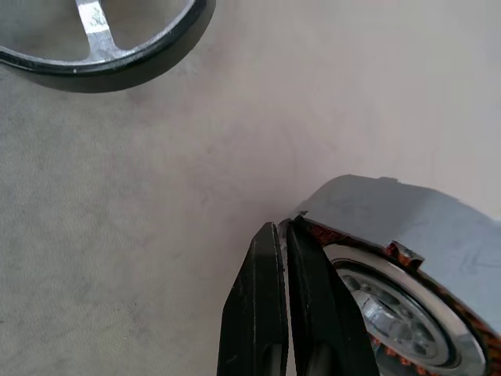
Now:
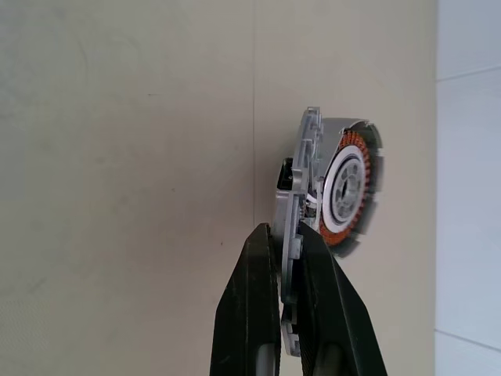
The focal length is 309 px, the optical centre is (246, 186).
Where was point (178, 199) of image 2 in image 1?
hidden
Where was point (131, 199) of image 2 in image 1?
hidden
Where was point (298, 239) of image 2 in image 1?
on the gripper
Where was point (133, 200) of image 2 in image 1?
hidden
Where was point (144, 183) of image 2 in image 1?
hidden
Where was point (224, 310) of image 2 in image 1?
on the gripper
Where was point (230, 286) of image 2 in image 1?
on the gripper
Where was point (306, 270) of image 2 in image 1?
on the gripper
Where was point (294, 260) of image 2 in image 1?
on the gripper
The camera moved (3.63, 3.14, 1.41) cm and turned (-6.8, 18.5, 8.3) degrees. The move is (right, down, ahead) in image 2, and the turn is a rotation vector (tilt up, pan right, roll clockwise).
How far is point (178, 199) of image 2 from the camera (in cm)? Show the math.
In image 1: hidden, so can't triangulate
Depth by eye ≈ 15.3 cm
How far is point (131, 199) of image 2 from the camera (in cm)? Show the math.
In image 1: hidden, so can't triangulate
Depth by eye ≈ 13.7 cm
